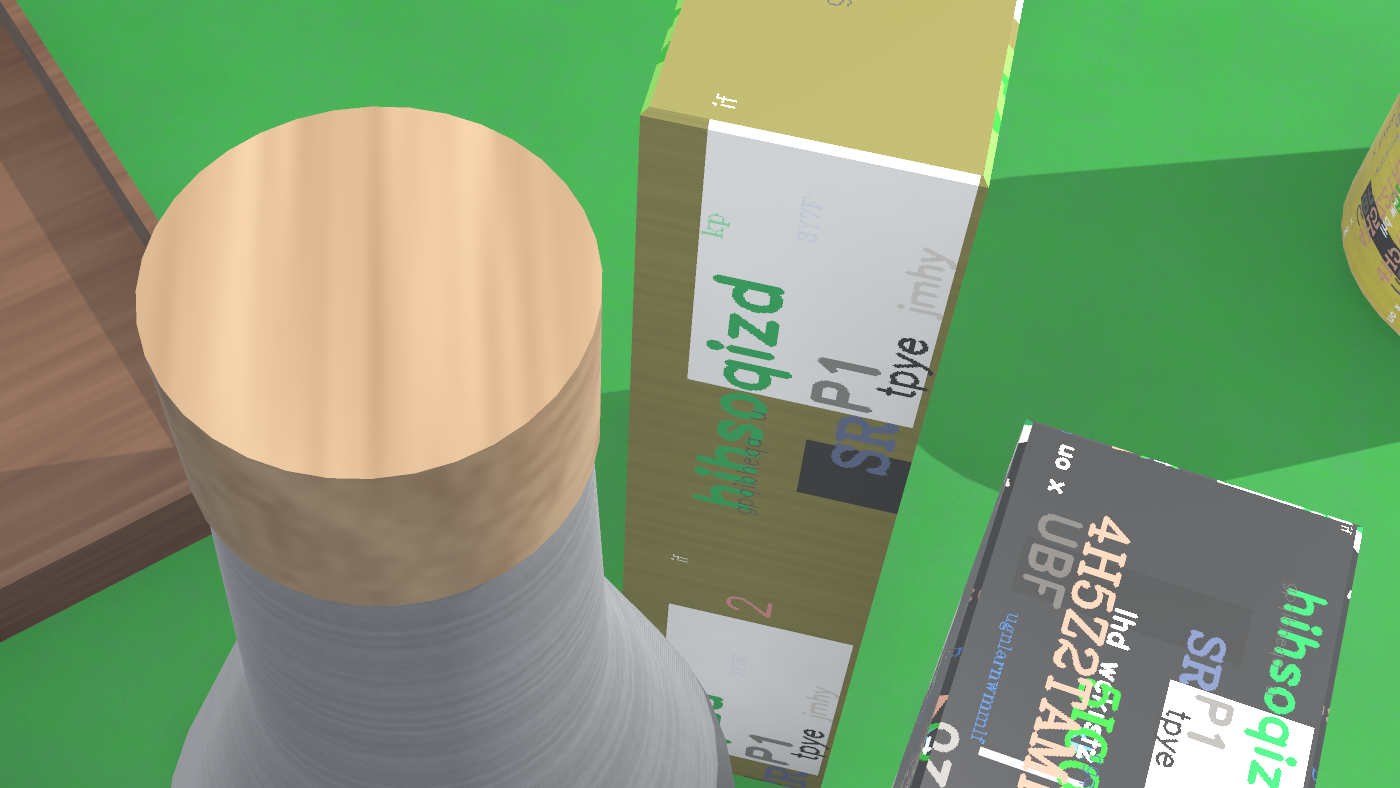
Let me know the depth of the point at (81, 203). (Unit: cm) 41.1cm
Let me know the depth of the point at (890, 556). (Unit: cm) 37.7cm
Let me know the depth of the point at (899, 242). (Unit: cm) 21.3cm
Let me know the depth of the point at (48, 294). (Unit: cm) 39.8cm
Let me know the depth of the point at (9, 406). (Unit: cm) 38.2cm
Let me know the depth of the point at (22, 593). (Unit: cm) 34.9cm
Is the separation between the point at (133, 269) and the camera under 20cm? no
